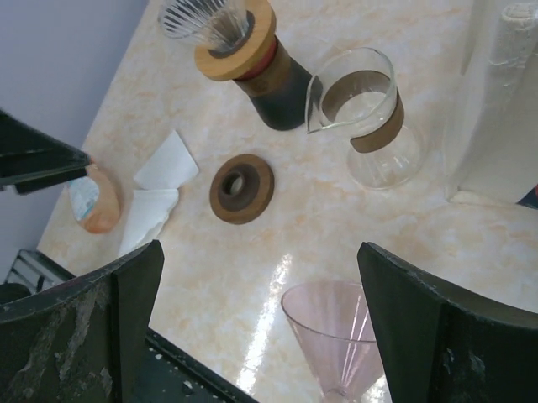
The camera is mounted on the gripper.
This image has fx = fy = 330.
**I'm aiming for the pink translucent cone-shaped dripper: left or right from here?**
right

**Where along the depth axis is the pink translucent cone-shaped dripper, counting from the camera?**
35.0 cm

